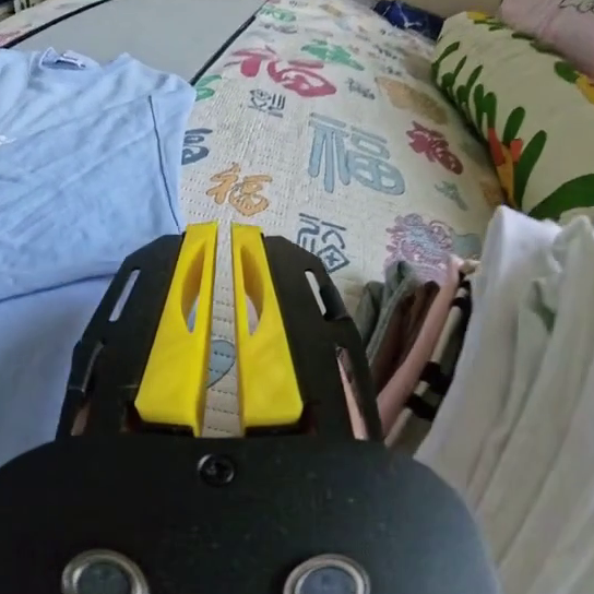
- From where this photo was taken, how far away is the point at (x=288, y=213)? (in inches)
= 15.6
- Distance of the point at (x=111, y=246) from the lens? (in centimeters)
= 28.2
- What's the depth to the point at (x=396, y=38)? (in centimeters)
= 108.7
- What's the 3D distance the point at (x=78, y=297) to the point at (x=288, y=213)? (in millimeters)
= 274
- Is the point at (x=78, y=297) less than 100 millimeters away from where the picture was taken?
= No.
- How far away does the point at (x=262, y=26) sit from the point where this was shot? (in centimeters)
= 72.2
